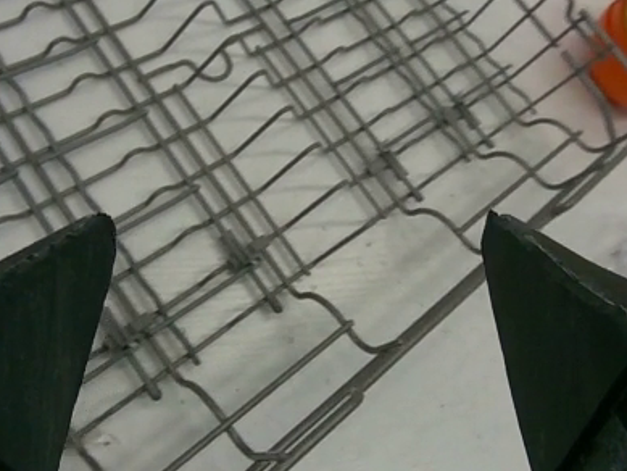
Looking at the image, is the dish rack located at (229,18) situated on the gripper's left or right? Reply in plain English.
The lateral correction needed for the dish rack located at (229,18) is to the left.

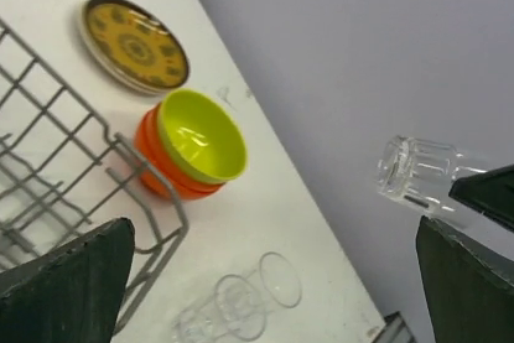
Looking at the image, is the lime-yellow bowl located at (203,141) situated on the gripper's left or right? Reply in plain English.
The lateral correction needed for the lime-yellow bowl located at (203,141) is to the left.

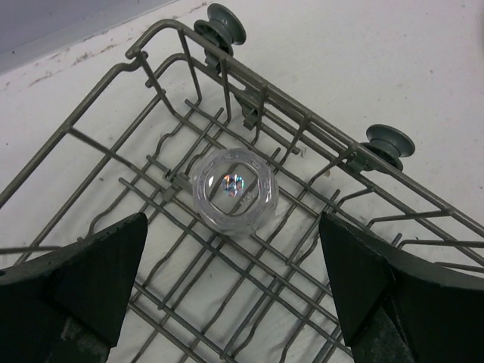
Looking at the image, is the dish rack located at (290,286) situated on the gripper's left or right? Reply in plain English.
The lateral correction needed for the dish rack located at (290,286) is to the right.

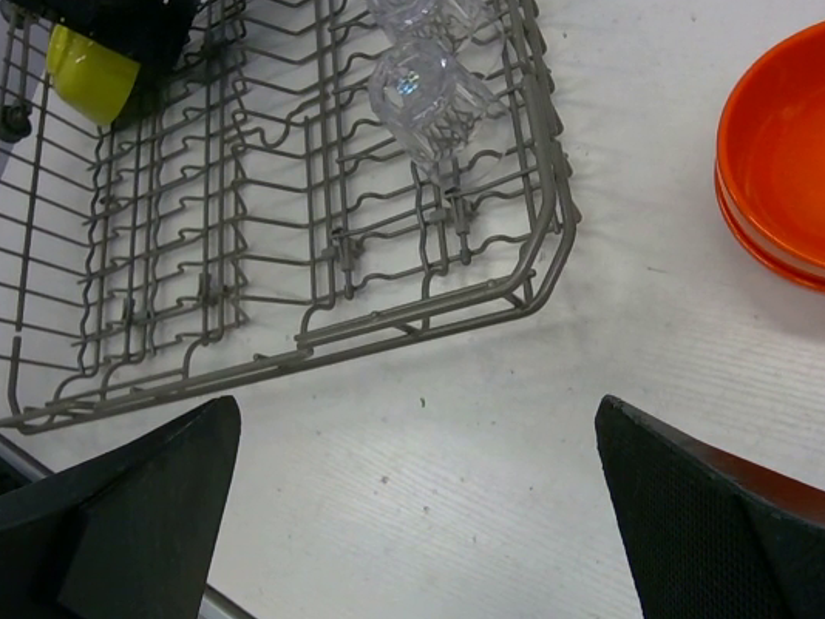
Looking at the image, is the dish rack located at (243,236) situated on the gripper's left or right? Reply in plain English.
The lateral correction needed for the dish rack located at (243,236) is to the left.

